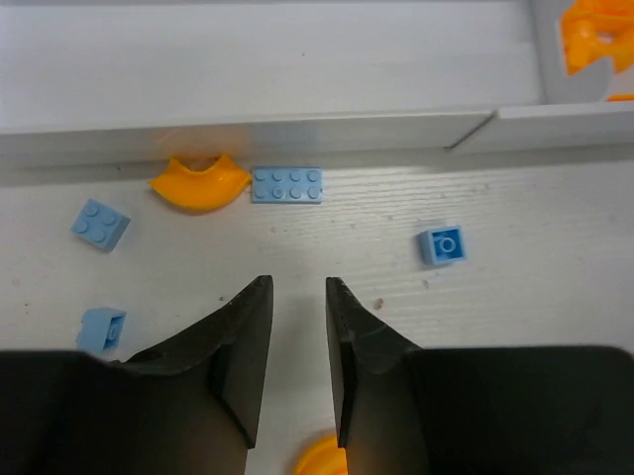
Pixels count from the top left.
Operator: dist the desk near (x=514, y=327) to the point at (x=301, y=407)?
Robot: 10.7 cm.
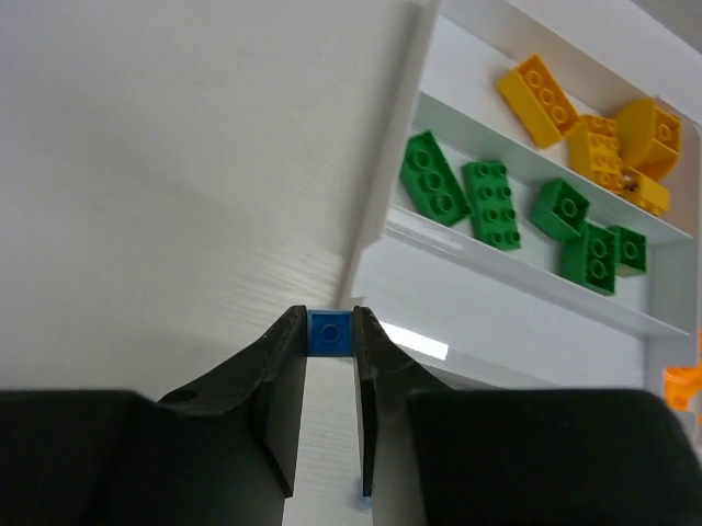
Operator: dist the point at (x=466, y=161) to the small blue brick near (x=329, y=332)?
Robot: 20.4 cm.
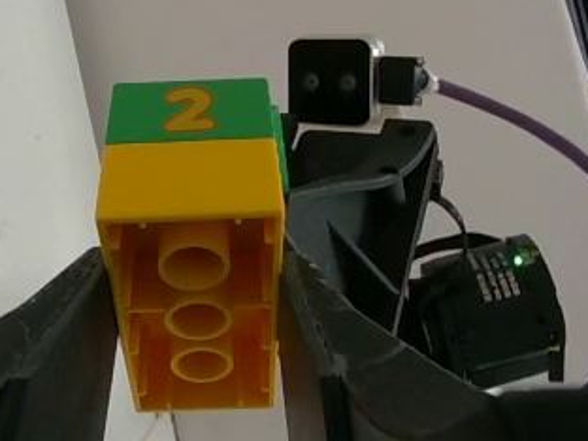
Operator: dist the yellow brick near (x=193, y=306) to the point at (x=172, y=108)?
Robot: 3.9 cm.
